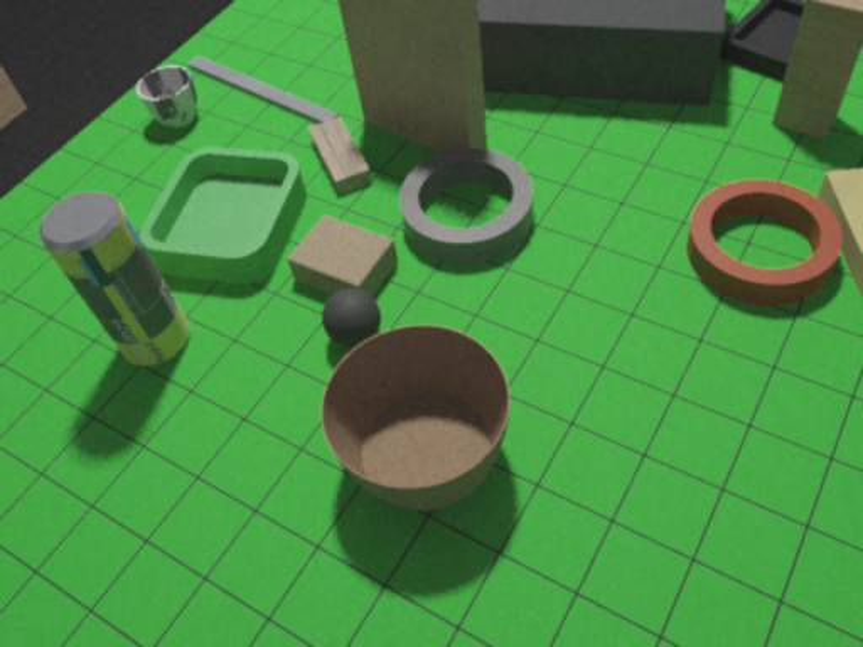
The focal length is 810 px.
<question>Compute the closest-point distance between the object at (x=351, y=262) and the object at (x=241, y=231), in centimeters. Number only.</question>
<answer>2</answer>
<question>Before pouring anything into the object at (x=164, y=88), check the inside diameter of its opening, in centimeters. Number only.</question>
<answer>5</answer>
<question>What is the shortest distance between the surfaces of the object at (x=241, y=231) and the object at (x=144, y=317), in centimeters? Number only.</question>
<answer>4</answer>
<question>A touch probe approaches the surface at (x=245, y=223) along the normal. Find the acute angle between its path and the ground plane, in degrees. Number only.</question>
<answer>90</answer>
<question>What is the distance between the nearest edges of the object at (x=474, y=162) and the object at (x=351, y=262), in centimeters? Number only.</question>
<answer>2</answer>
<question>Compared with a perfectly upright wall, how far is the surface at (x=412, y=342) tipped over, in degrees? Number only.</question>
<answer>8</answer>
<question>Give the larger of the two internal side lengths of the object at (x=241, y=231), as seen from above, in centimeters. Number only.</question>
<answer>10</answer>
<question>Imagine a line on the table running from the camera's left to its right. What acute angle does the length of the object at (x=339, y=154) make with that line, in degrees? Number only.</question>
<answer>68</answer>
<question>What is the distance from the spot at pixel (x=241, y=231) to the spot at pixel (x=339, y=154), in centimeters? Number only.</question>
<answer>11</answer>
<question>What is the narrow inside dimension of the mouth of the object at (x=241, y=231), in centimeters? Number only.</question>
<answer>9</answer>
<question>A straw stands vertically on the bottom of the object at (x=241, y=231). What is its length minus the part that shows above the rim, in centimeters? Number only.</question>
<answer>2</answer>
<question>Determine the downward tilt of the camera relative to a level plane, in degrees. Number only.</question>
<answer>52</answer>
